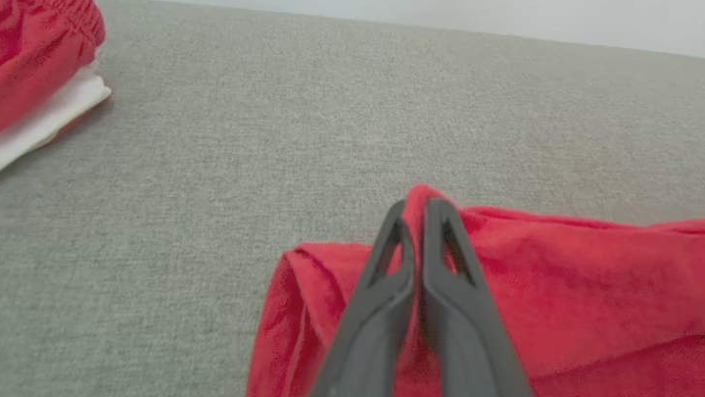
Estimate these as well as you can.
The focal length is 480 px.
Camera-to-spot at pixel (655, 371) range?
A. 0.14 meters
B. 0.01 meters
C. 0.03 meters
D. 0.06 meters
A

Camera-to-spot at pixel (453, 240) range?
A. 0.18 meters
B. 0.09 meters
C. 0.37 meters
B

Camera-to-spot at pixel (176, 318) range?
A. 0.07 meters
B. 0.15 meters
B

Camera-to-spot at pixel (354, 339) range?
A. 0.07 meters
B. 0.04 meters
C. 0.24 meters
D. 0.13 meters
A

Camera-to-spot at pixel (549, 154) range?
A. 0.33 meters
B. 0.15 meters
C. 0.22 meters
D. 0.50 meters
C

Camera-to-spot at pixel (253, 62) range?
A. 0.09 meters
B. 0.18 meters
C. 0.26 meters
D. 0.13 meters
C

